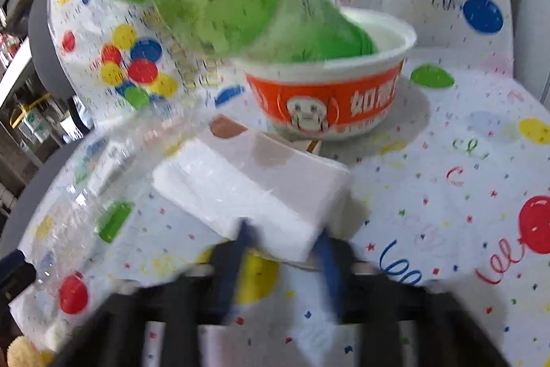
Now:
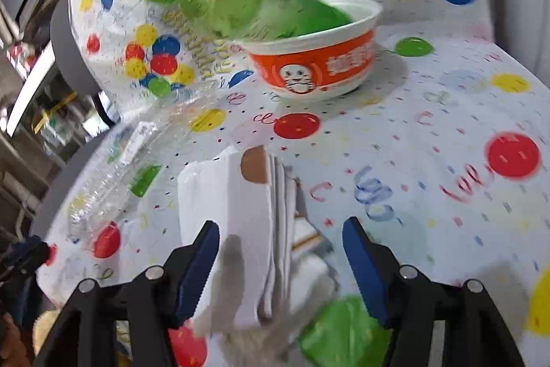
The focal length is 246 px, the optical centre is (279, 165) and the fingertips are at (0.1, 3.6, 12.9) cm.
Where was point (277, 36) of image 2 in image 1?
[289, 58]
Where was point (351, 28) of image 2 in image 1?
[384, 60]
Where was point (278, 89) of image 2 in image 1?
[279, 121]
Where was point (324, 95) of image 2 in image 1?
[338, 135]
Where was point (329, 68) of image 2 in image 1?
[352, 107]
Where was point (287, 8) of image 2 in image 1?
[307, 25]
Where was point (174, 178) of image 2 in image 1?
[147, 230]
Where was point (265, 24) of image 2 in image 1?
[275, 43]
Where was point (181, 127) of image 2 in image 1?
[157, 156]
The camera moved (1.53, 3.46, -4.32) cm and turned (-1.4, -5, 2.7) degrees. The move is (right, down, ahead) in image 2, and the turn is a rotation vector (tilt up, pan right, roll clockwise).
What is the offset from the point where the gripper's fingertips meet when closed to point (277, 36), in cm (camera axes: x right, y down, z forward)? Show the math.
Match in image 1: (289, 58)
Lens distortion: large, but it has little effect on this depth
Without the rotation = (289, 58) rotated by (1.4, 5, -2.7) degrees = (306, 49)
Disparity in x = 306 - 277 = 29 px
Pixels from centre = 306 - 279 = 27 px
Depth = (focal length * move right - pixels from centre * move ahead) / disparity = (246 * 1.53 - 27 * (-4.32)) / 29 = (376.38 - (-116.64)) / 29 = 493.02 / 29 = 17.0 cm
Right of the camera ~ -0.1 cm
Down from the camera ~ -9.8 cm
From the fingertips = (right, down, depth) - fingertips = (-0.1, -9.8, 17.0) - (0.1, 3.6, 12.9) = (-0.2, -13.4, 4.1) cm
If I closed now, would that point be between the fingertips? no
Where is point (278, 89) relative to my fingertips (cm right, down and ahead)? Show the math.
Match in image 1: (279, 121)
Lens distortion: too large to triangulate
Depth by eye ~ 21.8 cm
Right of the camera ~ 0.0 cm
Down from the camera ~ -6.9 cm
From the fingertips = (right, down, depth) - fingertips = (0.0, -6.9, 21.8) - (0.1, 3.6, 12.9) = (-0.1, -10.5, 8.9) cm
If I closed now, would that point be between the fingertips? no
